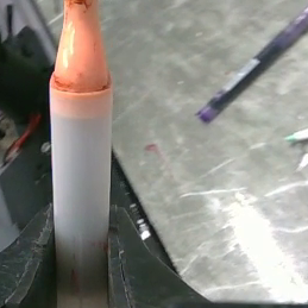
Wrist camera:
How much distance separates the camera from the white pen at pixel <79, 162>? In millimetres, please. 105 millimetres
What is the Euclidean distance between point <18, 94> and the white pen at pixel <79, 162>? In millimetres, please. 365 millimetres
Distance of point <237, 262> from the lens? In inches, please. 12.4 inches
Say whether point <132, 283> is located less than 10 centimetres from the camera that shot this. yes
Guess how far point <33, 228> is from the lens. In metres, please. 0.113 metres
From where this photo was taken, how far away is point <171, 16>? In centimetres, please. 42.5 centimetres
